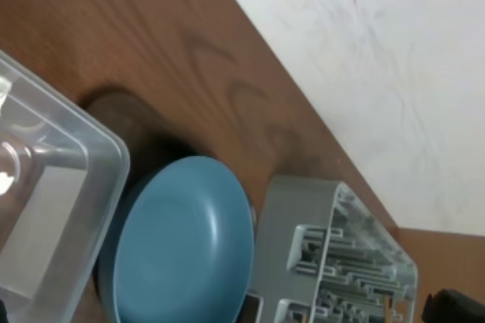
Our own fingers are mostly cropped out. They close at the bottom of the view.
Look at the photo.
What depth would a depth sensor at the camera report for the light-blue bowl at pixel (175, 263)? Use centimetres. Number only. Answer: 47.3
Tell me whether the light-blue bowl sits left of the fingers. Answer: Yes
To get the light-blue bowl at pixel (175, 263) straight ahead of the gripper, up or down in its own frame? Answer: down
